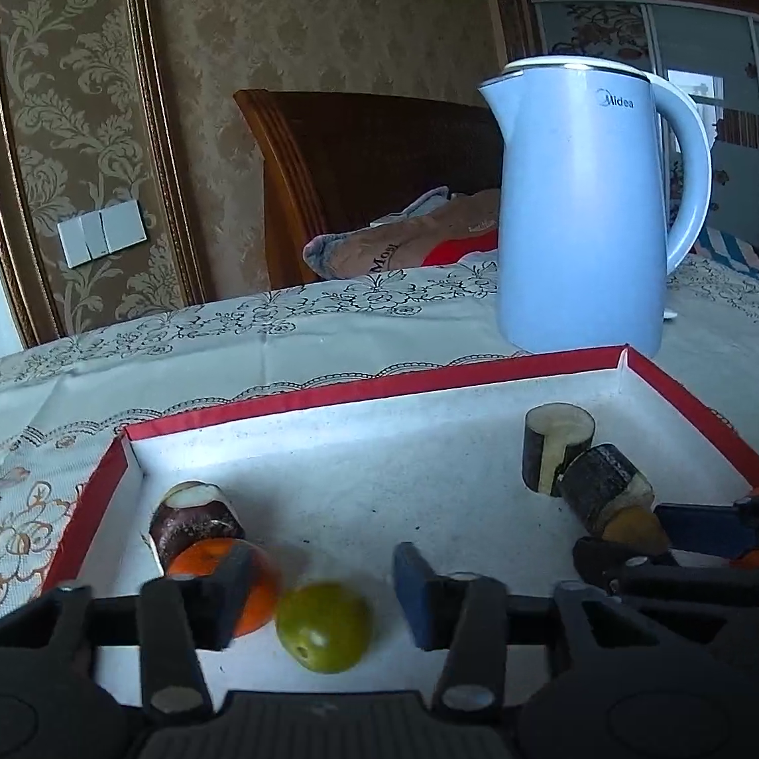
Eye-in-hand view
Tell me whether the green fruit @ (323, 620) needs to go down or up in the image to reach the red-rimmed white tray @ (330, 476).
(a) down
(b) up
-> (b) up
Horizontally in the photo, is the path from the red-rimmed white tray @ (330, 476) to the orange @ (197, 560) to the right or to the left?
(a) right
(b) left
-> (b) left
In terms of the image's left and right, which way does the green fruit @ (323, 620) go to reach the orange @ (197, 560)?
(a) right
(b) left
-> (b) left
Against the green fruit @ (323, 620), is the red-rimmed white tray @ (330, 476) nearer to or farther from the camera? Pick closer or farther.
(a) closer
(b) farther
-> (b) farther
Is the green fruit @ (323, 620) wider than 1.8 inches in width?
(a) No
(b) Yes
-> (a) No
